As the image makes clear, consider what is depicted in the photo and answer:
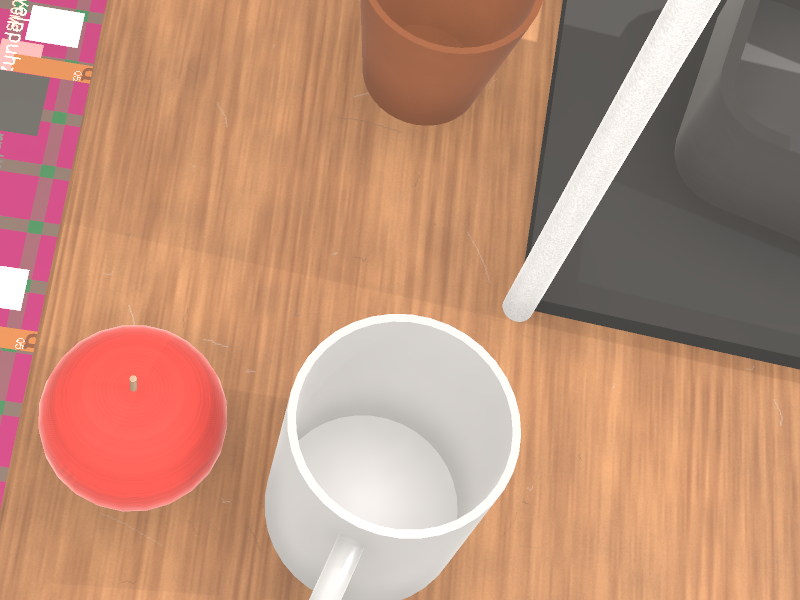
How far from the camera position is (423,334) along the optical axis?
1.758 feet

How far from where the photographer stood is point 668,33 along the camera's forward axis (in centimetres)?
45.2

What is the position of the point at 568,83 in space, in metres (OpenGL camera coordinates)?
(0.078, 0.100, -0.690)

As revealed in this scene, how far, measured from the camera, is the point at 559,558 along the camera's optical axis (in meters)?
0.610

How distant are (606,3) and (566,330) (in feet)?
0.551

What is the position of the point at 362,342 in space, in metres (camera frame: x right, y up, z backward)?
(-0.014, -0.015, -0.538)

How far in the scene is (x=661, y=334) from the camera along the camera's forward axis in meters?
0.654

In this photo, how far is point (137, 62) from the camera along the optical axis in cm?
67.3

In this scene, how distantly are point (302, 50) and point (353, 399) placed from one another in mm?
182

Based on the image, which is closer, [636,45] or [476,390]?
[476,390]

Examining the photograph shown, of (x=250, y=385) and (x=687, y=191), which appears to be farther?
(x=687, y=191)

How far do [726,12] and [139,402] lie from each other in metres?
0.336

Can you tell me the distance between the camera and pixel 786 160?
628 millimetres

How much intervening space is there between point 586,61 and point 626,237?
0.091m

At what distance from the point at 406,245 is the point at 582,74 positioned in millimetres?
121

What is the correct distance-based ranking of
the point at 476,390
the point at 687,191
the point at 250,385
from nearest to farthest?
the point at 476,390, the point at 250,385, the point at 687,191

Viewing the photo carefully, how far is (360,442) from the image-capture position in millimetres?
613

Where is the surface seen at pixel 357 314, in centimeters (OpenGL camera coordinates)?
(-1.8, -0.6, -64.0)

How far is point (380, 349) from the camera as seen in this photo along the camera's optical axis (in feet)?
1.806

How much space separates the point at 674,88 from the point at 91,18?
32.08 inches

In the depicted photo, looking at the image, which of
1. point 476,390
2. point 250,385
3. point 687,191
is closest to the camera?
point 476,390

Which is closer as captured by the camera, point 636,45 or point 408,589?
point 408,589

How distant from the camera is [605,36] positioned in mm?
704
